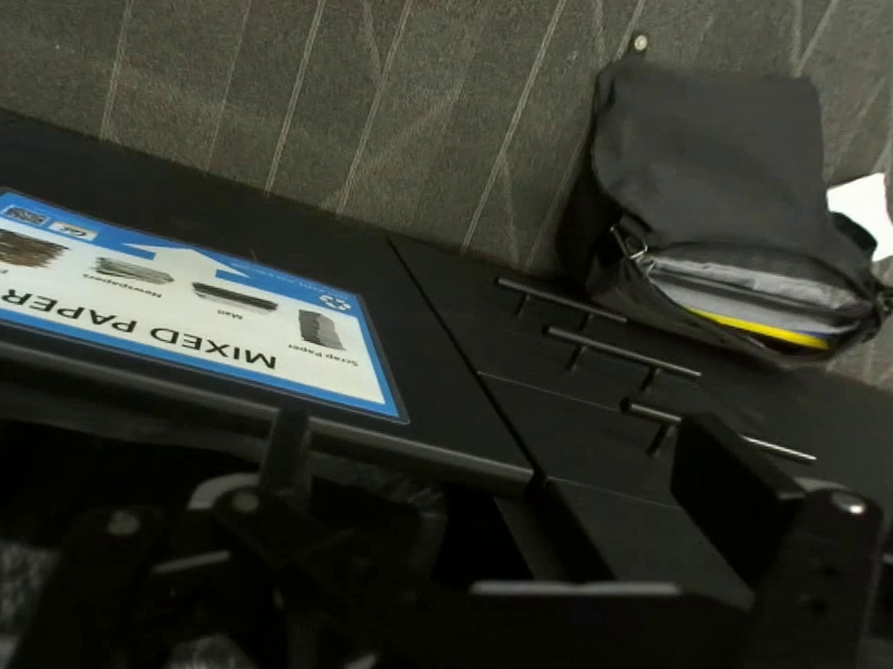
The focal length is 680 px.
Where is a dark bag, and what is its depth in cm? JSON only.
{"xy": [707, 167], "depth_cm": 95.1}
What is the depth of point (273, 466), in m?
0.13
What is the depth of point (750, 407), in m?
0.65
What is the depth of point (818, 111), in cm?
100.1
